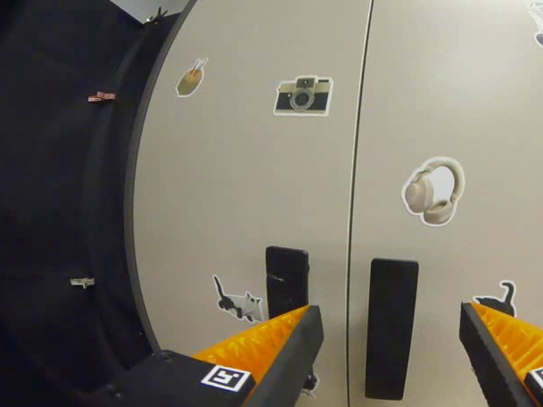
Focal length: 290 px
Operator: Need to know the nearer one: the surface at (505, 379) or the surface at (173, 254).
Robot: The surface at (505, 379).
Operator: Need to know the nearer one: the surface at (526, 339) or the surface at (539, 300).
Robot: The surface at (526, 339).
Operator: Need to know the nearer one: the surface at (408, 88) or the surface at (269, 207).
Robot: The surface at (408, 88).
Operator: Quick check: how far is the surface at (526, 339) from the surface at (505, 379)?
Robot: ~31 mm.
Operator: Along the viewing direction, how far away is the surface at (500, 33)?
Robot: ~138 mm.
